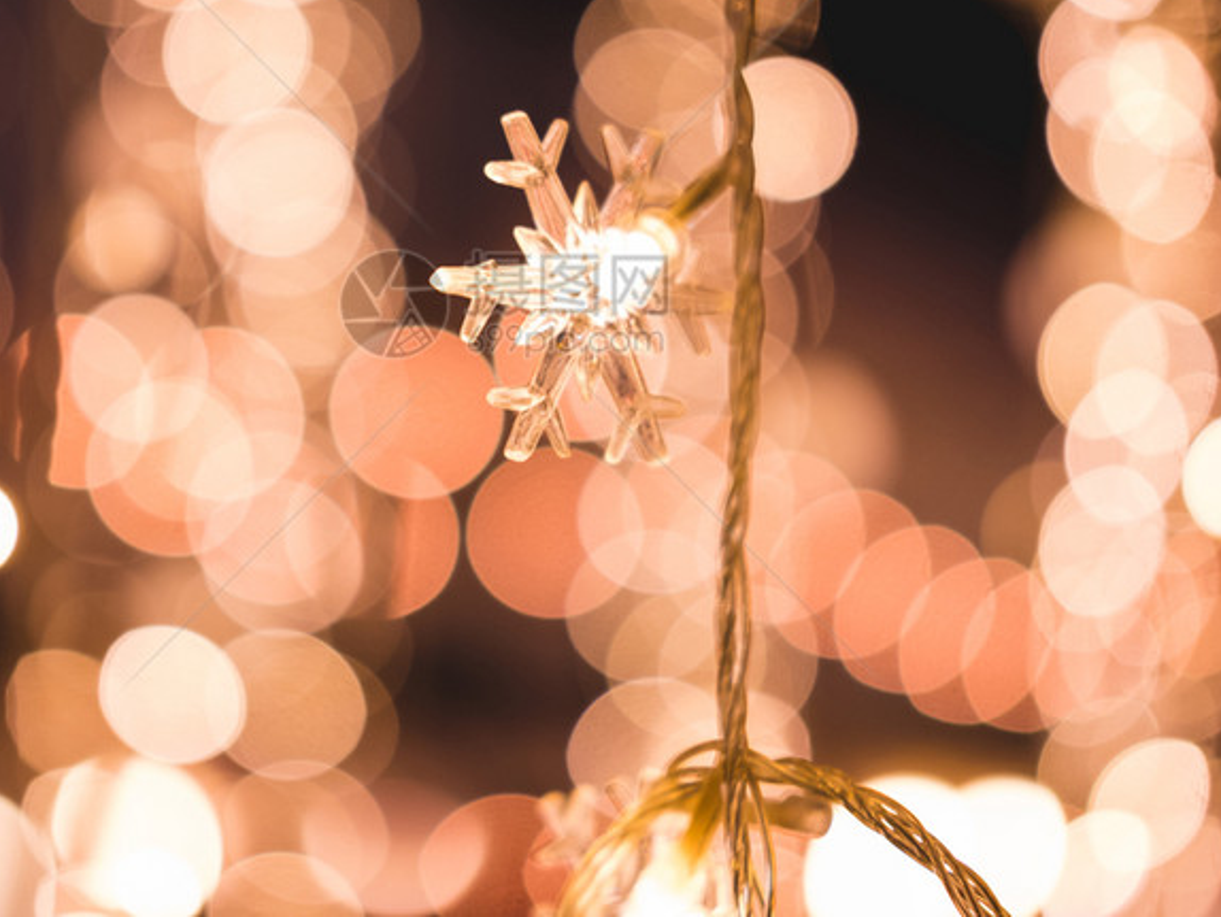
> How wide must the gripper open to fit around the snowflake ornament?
That'd be about 42 millimetres.
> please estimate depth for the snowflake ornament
I'd estimate 164 millimetres.
